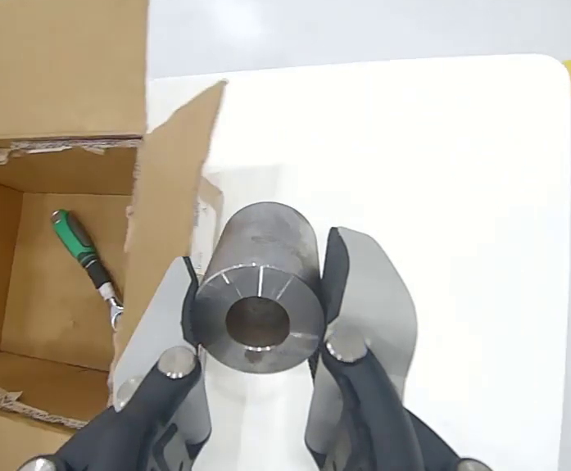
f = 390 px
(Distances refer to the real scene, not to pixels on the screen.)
distance from pixel (x=210, y=220) to pixel (x=329, y=165) is roughly 143 mm
Of pixel (x=71, y=76) and pixel (x=531, y=77), the camera is closer to pixel (x=71, y=76).
A straight line from pixel (x=468, y=301) to pixel (x=547, y=468) would be 158 mm long.
The z-distance from the camera to pixel (x=329, y=165) is 438 mm.
In camera coordinates, pixel (x=210, y=220) has a depth of 406 mm.
The direct distance between pixel (x=71, y=76) and pixel (x=288, y=465) works out to 421 mm.
Pixel (x=468, y=301) sits 383 mm from the camera.
In camera coordinates, pixel (x=547, y=468) has a depth of 345 mm.
